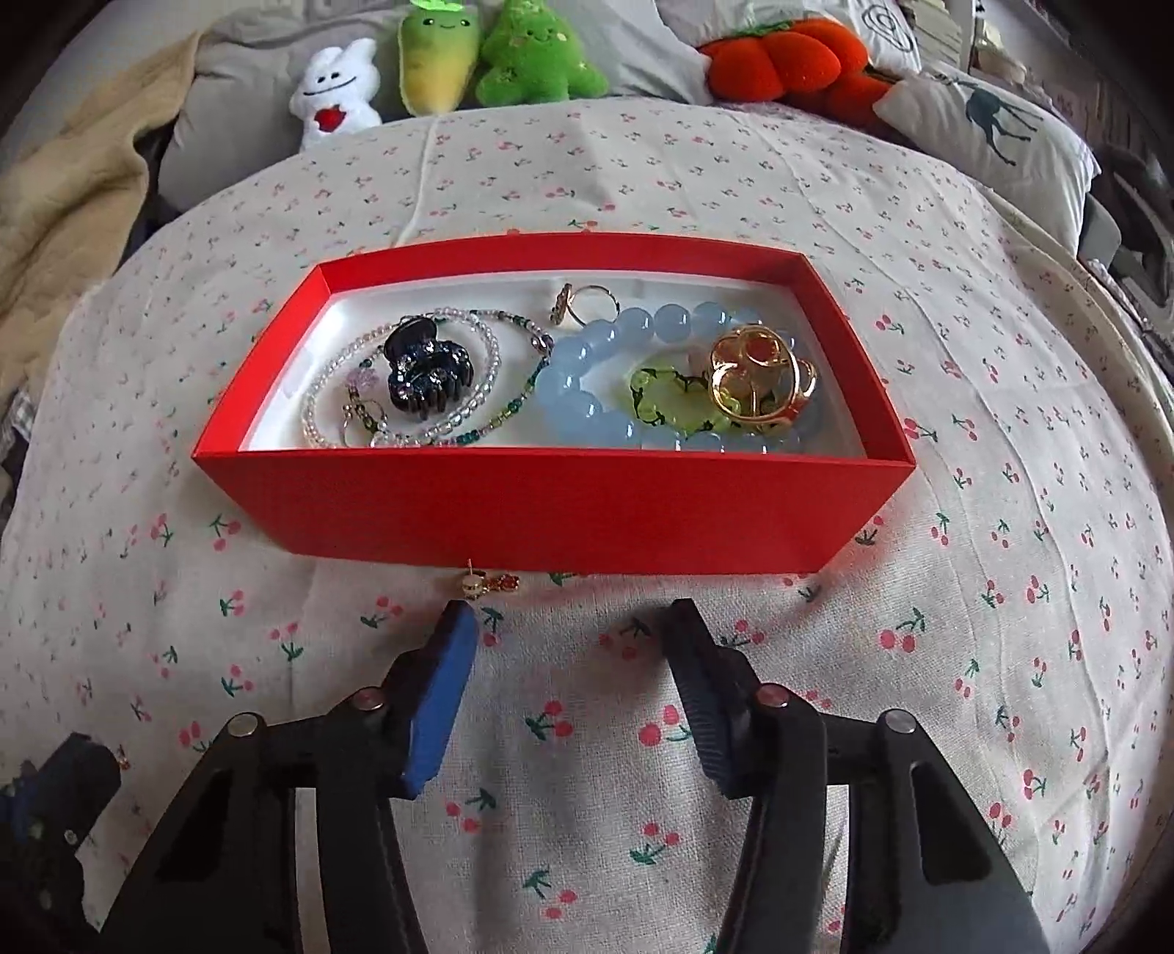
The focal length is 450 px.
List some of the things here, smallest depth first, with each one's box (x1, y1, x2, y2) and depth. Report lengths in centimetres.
- red box: [193, 233, 915, 574]; 10.0 cm
- gold ring: [710, 325, 818, 427]; 10.4 cm
- light blue bead bracelet: [534, 302, 798, 454]; 11.0 cm
- black hair claw clip: [383, 316, 475, 420]; 11.3 cm
- gold ring: [341, 398, 387, 448]; 12.1 cm

